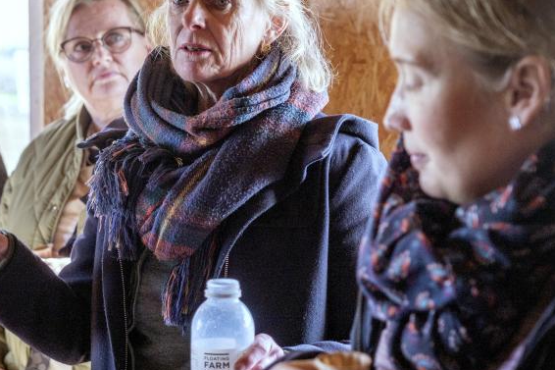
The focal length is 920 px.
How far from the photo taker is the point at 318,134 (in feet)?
5.03

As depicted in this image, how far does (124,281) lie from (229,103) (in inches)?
14.0

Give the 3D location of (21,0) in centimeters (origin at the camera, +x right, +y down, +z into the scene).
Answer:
(-92, -66, 324)

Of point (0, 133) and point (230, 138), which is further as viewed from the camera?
point (0, 133)

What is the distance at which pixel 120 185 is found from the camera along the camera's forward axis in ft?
5.20

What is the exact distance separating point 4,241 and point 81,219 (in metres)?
0.57

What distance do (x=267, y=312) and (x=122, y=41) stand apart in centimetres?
110

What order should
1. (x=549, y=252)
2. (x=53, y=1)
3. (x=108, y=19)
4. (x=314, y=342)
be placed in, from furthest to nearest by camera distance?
(x=53, y=1) > (x=108, y=19) > (x=314, y=342) > (x=549, y=252)

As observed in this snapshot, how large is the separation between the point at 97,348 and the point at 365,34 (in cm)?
132

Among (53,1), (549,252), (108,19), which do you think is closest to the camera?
(549,252)

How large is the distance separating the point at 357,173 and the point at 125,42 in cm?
102

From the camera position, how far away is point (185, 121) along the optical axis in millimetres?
1565

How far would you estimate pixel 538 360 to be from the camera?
91 cm

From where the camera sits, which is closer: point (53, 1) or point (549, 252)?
point (549, 252)

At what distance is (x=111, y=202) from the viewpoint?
158cm

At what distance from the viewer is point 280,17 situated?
5.53ft

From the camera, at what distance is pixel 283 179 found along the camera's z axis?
59.4 inches

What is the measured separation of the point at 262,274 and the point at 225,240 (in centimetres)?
8

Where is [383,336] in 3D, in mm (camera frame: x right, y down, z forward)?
(120, 170, 1041)

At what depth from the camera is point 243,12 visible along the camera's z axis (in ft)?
5.30

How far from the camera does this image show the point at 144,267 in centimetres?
158

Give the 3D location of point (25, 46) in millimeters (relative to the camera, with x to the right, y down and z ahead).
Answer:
(-911, -501, 3272)

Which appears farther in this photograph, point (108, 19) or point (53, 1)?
point (53, 1)
